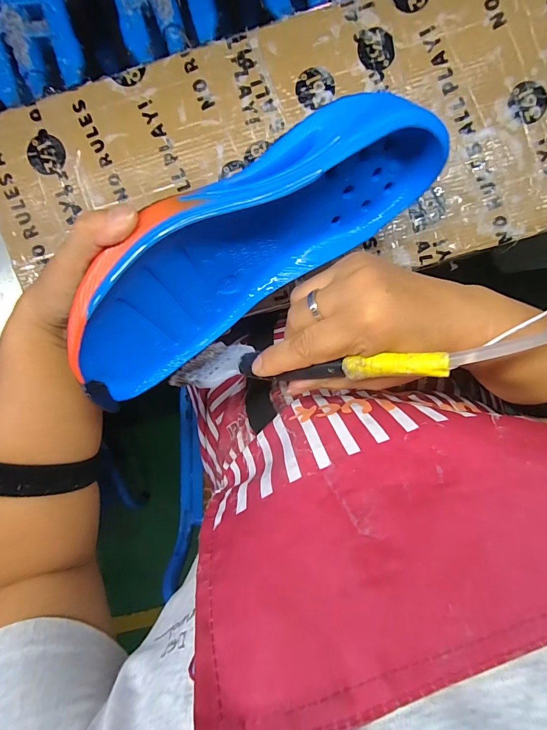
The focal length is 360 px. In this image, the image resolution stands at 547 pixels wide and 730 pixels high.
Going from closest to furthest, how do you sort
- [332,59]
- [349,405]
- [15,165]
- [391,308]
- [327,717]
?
1. [327,717]
2. [391,308]
3. [349,405]
4. [332,59]
5. [15,165]

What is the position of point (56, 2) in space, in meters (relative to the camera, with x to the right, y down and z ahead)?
(-0.212, -0.356, 0.336)

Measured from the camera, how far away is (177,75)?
0.301 metres

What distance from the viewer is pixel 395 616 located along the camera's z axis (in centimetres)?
13.2

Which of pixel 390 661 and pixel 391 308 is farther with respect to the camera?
pixel 391 308

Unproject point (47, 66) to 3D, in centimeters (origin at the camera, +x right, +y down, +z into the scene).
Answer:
(-22.5, -29.9, 34.6)

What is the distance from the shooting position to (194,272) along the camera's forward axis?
22.8cm

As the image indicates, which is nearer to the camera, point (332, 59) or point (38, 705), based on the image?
point (38, 705)

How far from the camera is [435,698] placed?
0.392ft

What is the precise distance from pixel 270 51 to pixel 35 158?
0.230 m

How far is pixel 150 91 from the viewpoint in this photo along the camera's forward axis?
1.000ft

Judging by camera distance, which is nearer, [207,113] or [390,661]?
[390,661]

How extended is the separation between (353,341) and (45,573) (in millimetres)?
249

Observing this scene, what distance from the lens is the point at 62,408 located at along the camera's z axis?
0.241 meters

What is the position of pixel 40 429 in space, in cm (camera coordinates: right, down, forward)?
(-14.8, 4.0, 23.3)

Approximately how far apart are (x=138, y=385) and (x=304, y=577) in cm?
16.4

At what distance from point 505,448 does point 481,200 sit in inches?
9.78

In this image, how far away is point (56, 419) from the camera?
0.784 feet

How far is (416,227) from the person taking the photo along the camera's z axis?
311mm

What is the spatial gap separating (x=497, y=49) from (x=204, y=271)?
0.318 m

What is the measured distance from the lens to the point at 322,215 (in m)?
0.234

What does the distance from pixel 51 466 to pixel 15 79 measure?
38.4 cm

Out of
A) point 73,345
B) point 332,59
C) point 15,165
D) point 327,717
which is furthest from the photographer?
point 15,165
